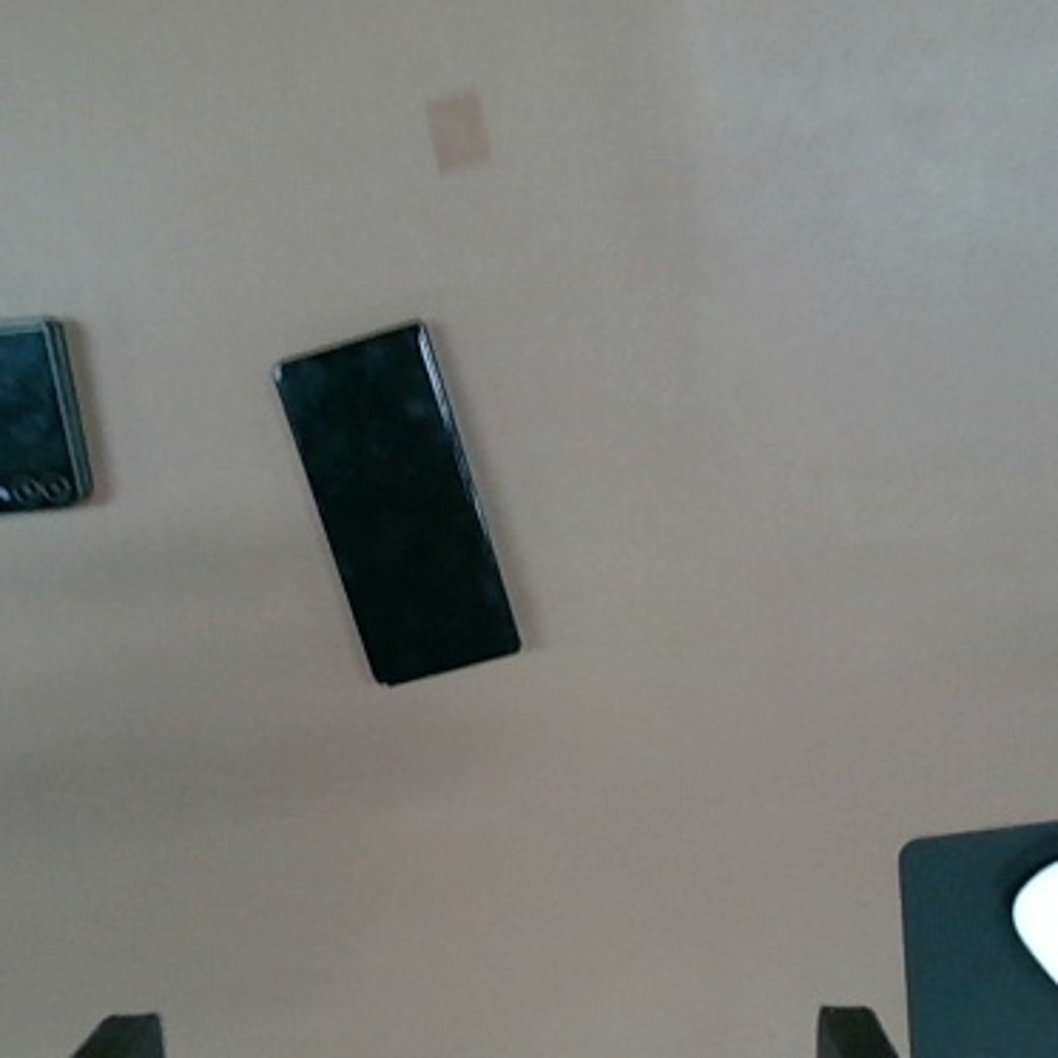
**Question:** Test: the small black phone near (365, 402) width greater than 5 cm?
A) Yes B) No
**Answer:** A

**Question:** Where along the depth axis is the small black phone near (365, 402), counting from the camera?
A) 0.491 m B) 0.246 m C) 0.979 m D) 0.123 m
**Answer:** A

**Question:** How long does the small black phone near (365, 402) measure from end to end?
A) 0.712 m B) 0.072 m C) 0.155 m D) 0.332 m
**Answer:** C

